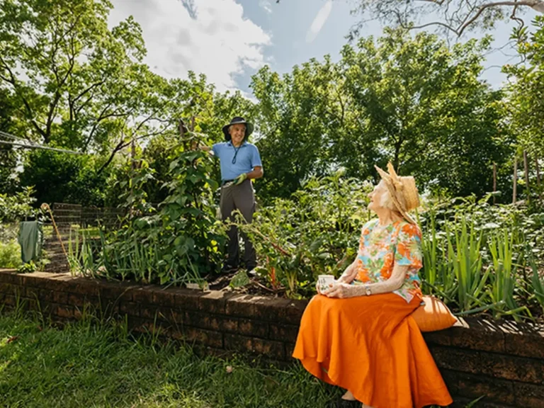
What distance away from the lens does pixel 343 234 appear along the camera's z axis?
230cm

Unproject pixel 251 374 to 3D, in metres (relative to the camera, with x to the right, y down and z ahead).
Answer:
(-0.12, 0.97, 1.91)

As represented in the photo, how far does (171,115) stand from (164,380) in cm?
1614

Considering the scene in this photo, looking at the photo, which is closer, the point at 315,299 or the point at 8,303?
the point at 315,299

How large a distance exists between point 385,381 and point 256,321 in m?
0.84

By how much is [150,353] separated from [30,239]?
7.42 feet

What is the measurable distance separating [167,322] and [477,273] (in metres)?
1.93

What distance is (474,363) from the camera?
1.50m

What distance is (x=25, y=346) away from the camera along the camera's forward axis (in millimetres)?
2338

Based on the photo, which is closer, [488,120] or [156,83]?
[488,120]

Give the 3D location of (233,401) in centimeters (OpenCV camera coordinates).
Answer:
(-20, 101, 171)

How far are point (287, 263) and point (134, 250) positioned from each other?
140 cm

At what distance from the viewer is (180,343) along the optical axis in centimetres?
223

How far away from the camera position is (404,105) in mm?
14680

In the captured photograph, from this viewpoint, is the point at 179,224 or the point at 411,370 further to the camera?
the point at 179,224

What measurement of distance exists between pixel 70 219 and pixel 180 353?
3355mm

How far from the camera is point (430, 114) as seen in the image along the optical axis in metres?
14.4

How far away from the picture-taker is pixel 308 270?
2.24 m

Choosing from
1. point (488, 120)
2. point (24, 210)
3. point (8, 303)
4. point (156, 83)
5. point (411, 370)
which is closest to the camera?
point (411, 370)

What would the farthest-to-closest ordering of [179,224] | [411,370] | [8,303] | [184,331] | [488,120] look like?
[488,120], [8,303], [179,224], [184,331], [411,370]

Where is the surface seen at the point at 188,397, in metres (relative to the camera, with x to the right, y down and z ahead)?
(-0.44, 1.02, 1.75)

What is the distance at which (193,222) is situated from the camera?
2.84m

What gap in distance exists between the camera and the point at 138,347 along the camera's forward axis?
227 cm
